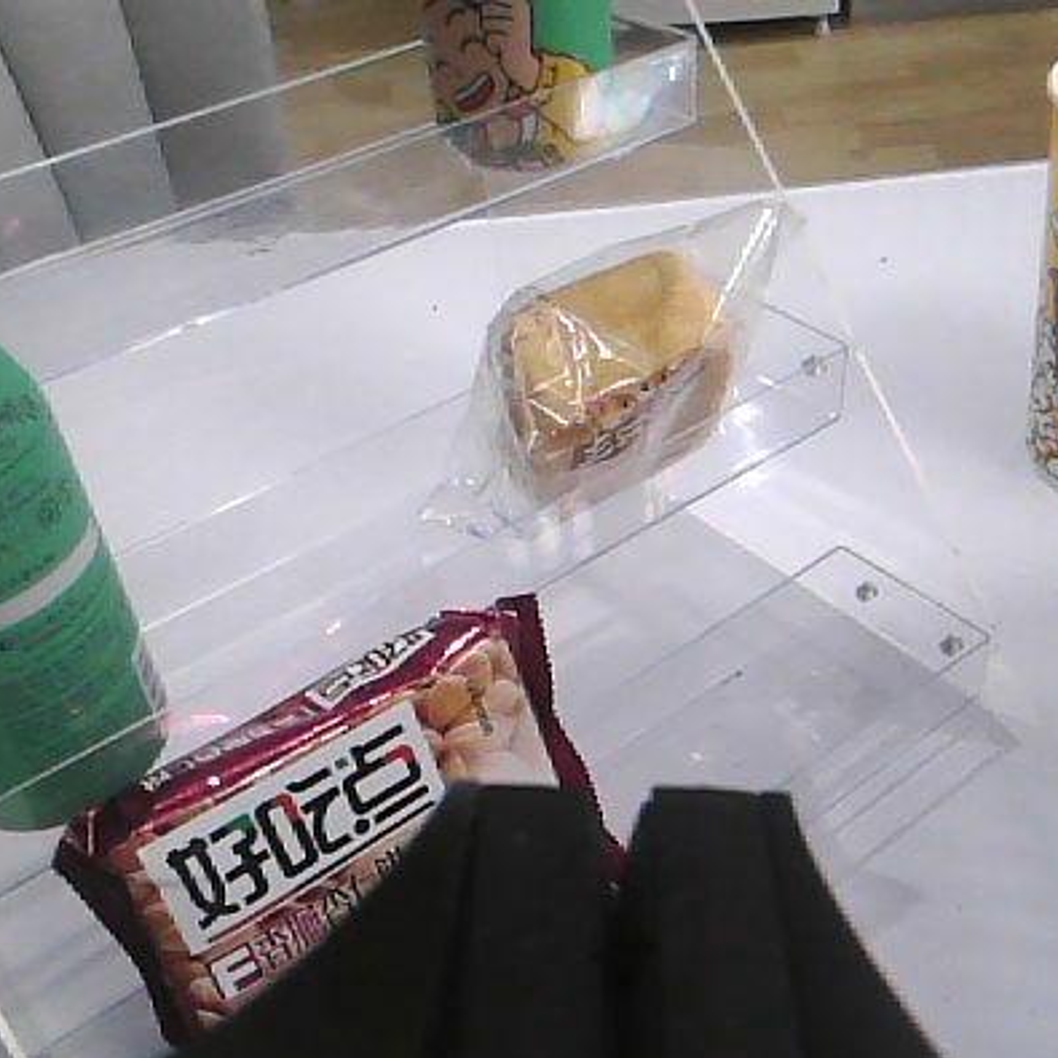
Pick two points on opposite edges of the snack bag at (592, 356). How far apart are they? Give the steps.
Actual span: about 8.1 cm
Opposite edges: (493, 321), (723, 402)
Apparent span = sqrt((723 - 493)^2 + (402 - 321)^2) = 244 px
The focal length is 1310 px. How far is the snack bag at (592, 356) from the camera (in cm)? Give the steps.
Depth = focal length * actual span / apparent span = 1310 * 8.1 / 244 = 43.5 cm
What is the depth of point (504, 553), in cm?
41.2
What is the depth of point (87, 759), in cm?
35.0
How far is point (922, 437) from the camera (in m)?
0.648
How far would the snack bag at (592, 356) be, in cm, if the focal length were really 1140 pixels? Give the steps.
Depth = focal length * actual span / apparent span = 1140 * 8.1 / 244 = 37.8 cm
